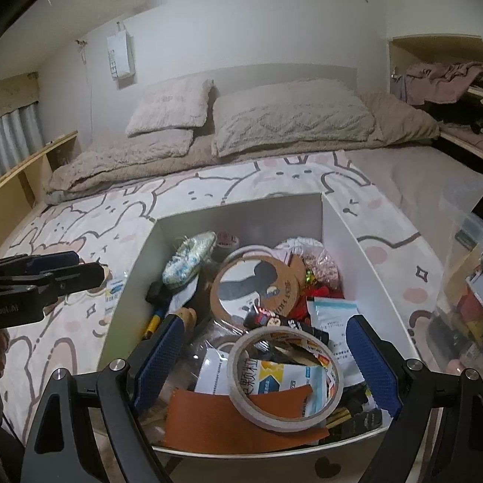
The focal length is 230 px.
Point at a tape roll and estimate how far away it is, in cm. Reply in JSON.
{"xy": [248, 409], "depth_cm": 11.8}
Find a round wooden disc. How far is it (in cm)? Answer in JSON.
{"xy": [265, 279], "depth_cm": 24.9}
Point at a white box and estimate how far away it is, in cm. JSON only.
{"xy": [267, 222], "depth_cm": 35.0}
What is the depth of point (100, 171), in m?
0.739
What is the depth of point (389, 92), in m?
0.975
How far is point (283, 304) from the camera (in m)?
0.223
